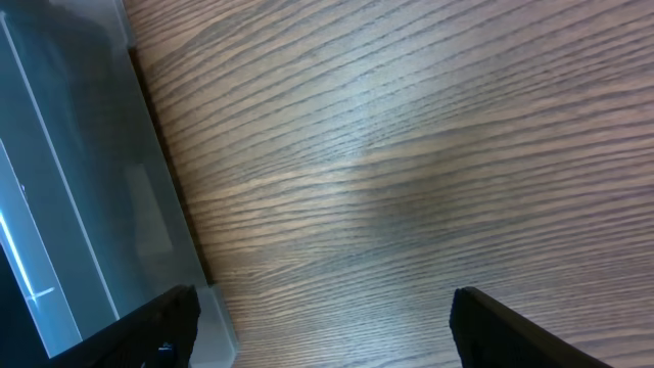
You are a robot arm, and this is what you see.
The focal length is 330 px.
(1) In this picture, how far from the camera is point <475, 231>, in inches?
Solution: The camera is 9.1 inches from point <475, 231>.
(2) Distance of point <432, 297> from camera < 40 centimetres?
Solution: yes
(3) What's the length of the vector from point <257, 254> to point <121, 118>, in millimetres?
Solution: They're about 143 millimetres apart.
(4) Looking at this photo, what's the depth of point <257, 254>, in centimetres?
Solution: Maybe 27.1 centimetres.
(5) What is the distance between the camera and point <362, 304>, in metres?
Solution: Point <362, 304> sits about 0.259 metres away.
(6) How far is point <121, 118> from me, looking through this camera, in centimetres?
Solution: 23.5 centimetres from the camera.
